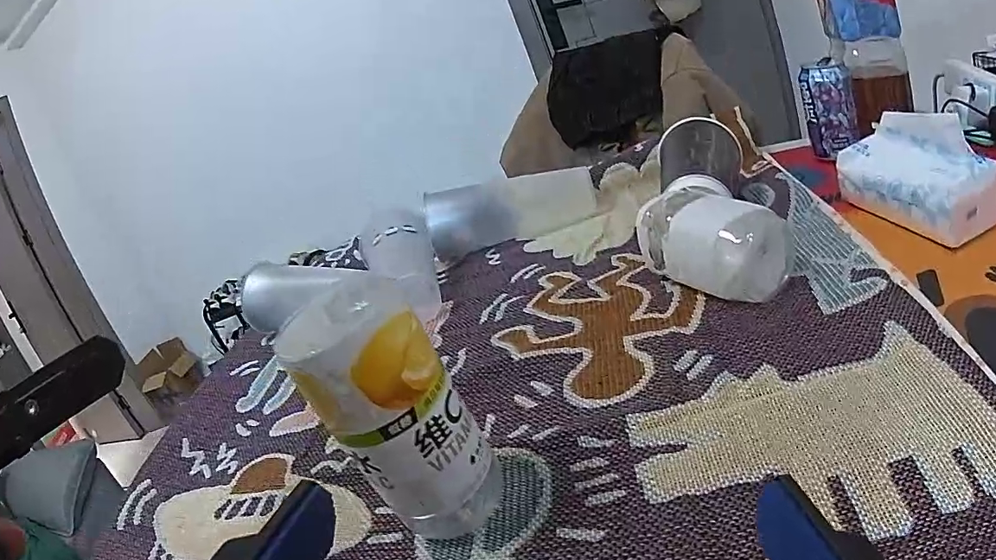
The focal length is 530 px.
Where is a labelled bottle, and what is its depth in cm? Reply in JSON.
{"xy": [357, 353], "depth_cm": 19.4}
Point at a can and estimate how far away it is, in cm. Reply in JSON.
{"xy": [827, 96], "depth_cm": 47.5}
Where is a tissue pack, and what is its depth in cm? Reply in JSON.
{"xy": [914, 170], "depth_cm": 32.9}
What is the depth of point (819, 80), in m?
0.472
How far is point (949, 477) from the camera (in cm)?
17.7
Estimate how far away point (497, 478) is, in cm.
26.7
